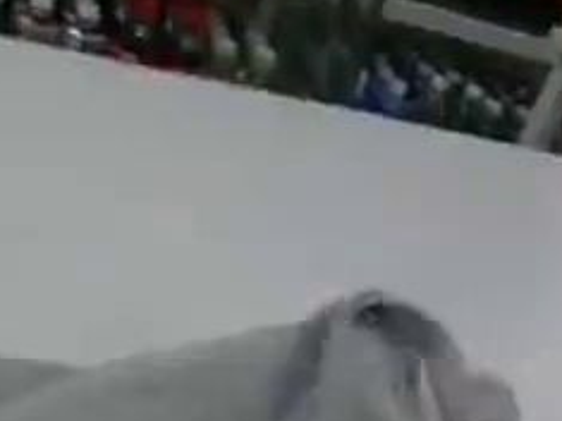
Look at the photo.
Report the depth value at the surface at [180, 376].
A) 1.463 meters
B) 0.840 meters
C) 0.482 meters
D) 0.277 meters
D) 0.277 meters

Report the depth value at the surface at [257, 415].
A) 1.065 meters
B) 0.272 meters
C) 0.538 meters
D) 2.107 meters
B) 0.272 meters

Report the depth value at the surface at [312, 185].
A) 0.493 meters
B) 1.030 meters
A) 0.493 meters

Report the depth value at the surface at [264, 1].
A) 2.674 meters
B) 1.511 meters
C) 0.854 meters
B) 1.511 meters

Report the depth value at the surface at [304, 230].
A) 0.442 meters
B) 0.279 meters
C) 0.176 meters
A) 0.442 meters

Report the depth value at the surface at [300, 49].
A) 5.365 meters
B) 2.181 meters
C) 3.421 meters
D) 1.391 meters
D) 1.391 meters

